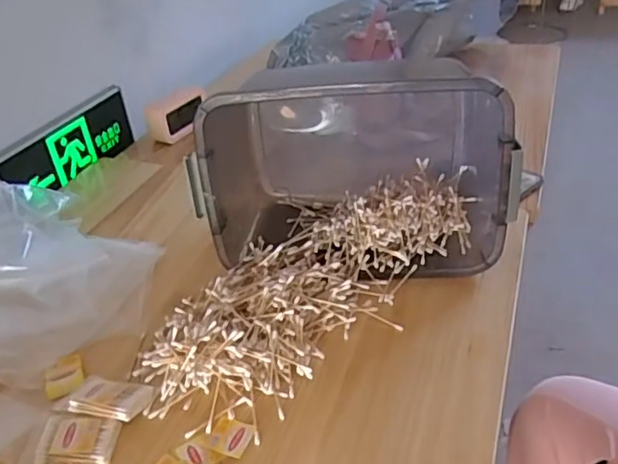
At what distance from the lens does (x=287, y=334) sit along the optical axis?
2.186ft

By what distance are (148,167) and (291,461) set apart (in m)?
0.728

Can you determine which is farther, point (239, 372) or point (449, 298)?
point (449, 298)

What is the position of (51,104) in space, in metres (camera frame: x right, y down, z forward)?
(-0.750, -0.370, 1.714)

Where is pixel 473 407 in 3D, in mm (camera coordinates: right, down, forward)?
(173, 183, 615)

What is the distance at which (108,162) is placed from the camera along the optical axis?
1.134m

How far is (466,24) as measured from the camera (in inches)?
49.33

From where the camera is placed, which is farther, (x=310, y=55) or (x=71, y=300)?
(x=310, y=55)

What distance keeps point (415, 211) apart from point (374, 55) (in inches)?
16.29

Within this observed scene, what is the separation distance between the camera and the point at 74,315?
75.8 centimetres

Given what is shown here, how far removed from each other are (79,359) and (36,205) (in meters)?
0.298

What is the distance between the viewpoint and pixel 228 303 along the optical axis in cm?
69.2

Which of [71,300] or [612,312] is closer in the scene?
[71,300]

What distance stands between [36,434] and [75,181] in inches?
23.65

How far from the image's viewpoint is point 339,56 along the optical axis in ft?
4.247

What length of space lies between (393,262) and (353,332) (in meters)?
0.121

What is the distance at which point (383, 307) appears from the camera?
71.4cm

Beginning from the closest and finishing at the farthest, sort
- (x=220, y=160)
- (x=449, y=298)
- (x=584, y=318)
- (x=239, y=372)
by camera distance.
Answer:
(x=239, y=372), (x=449, y=298), (x=220, y=160), (x=584, y=318)

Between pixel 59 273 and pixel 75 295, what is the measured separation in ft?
0.122

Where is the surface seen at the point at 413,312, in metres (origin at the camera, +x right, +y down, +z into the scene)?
(0.126, 0.097, 0.710)

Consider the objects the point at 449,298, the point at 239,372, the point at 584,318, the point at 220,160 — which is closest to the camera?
the point at 239,372

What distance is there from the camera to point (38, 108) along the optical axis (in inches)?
68.08

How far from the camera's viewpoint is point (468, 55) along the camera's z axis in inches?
56.27
